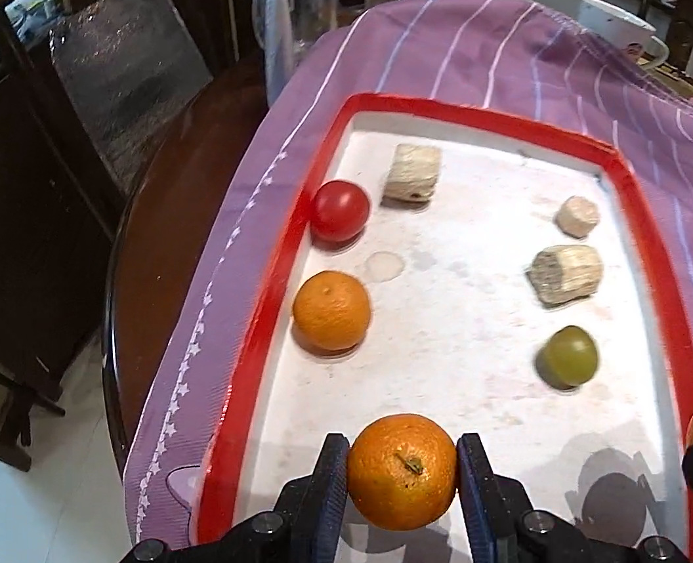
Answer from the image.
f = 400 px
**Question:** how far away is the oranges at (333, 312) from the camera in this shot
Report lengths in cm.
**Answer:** Around 16.4 cm

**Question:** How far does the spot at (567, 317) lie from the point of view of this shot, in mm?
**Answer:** Around 186 mm

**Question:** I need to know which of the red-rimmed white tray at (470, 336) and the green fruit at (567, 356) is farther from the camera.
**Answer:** The red-rimmed white tray

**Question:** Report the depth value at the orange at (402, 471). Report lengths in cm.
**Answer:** Around 9.6 cm

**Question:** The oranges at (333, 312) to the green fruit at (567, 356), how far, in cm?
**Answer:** Around 10.2 cm

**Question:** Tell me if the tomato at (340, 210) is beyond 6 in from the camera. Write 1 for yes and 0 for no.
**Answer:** 1

